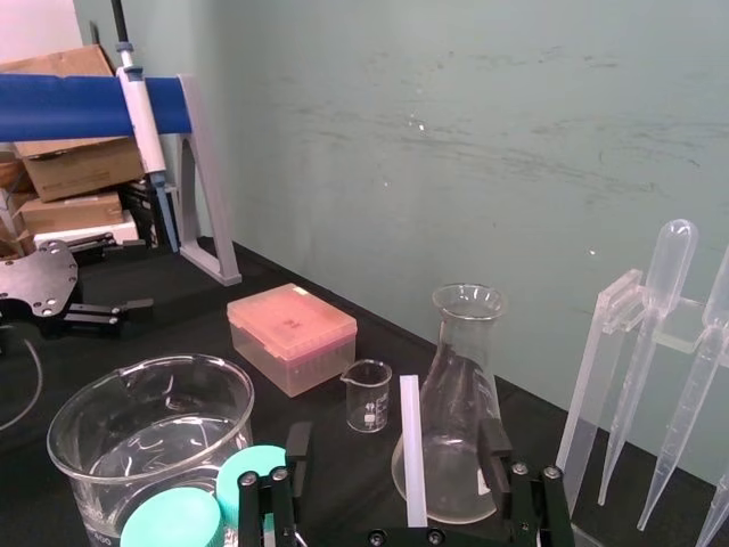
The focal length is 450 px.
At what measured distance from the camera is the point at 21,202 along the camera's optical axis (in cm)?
174.3

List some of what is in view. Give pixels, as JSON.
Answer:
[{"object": "rod", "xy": [410, 457]}]

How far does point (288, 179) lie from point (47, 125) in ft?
2.16

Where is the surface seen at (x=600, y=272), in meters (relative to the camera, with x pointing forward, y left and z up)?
(0.612, -0.318, 0.011)

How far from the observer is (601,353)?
0.20 meters

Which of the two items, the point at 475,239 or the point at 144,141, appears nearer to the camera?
the point at 144,141

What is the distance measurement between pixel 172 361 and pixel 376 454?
0.581 ft

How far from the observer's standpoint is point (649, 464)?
346 millimetres

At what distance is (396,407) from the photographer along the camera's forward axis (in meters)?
0.41

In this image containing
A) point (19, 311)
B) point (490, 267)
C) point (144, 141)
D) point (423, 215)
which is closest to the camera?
point (19, 311)

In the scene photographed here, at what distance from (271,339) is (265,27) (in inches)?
34.99

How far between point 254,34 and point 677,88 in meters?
0.91

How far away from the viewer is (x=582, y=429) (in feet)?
0.74

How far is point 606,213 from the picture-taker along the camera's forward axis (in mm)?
584

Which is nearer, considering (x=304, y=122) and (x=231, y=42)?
(x=304, y=122)

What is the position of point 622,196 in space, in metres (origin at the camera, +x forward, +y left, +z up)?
(0.564, -0.321, 0.107)

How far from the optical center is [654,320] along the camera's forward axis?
191 mm

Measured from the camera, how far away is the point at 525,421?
1.289 ft
